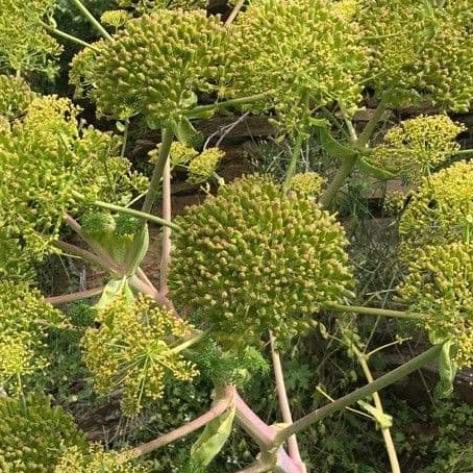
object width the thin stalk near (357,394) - 1 centimetre
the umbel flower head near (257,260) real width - 15 centimetres
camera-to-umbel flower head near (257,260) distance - 73 centimetres
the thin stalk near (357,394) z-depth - 85 centimetres
